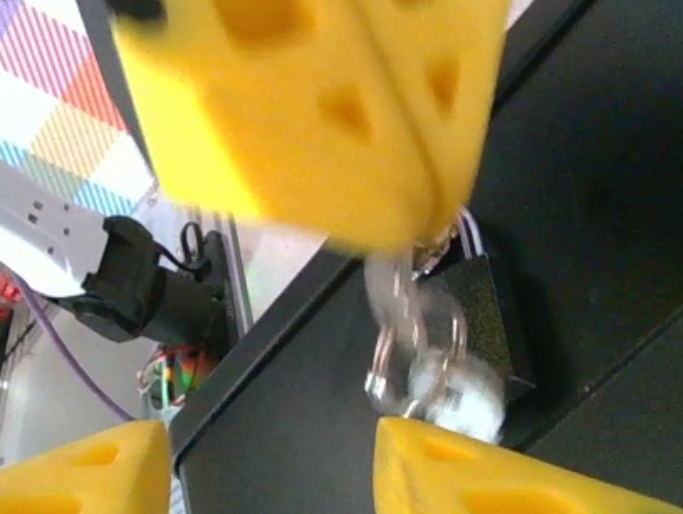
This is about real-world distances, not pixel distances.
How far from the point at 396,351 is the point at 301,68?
8.6 centimetres

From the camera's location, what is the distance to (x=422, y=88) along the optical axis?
71 millimetres

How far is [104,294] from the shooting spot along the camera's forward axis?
19.16 inches

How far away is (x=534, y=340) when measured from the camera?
142 millimetres

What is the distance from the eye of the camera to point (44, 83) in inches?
28.34

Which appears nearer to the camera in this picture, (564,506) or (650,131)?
(564,506)

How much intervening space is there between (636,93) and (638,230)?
3.2 centimetres

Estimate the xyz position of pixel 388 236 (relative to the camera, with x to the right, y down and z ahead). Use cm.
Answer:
(0.5, -0.3, 7.7)

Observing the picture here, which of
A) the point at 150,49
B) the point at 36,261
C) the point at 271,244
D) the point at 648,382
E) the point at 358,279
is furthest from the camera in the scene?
the point at 271,244

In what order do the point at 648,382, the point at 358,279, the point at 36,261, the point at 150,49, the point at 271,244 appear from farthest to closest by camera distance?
the point at 271,244, the point at 36,261, the point at 358,279, the point at 648,382, the point at 150,49

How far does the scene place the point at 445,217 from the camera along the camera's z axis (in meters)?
0.076

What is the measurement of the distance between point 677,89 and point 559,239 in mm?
38

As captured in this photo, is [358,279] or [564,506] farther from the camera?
[358,279]

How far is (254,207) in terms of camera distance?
0.078 m

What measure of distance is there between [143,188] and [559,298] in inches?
31.04

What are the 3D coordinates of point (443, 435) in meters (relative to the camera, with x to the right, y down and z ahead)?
(0.013, 0.022, 0.087)

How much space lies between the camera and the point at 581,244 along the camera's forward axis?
14.2 cm

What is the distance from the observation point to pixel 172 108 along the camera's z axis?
68 mm

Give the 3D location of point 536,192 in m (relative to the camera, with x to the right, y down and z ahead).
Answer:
(0.044, -0.015, 0.155)

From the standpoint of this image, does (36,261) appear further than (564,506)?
Yes

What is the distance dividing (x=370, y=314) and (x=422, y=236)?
0.339 feet

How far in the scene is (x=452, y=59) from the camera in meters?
0.073

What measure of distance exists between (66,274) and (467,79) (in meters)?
0.446
